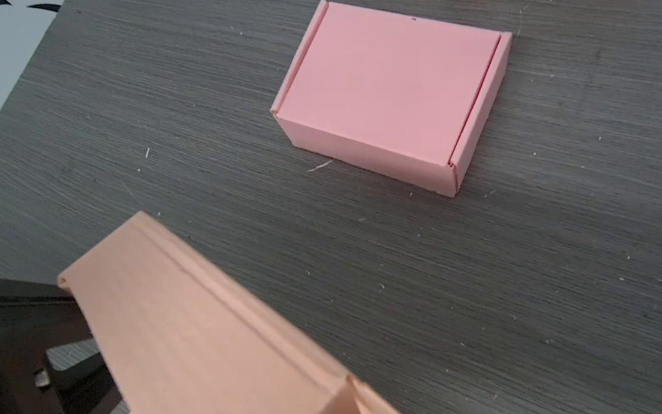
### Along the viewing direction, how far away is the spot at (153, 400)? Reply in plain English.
The spot at (153, 400) has a depth from the camera of 10.1 centimeters.

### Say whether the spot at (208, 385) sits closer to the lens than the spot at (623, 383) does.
yep

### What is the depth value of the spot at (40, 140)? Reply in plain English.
The camera sees the spot at (40, 140) at a depth of 49.0 centimeters.

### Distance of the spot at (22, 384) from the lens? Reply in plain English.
The z-distance from the camera to the spot at (22, 384) is 15.3 centimeters.

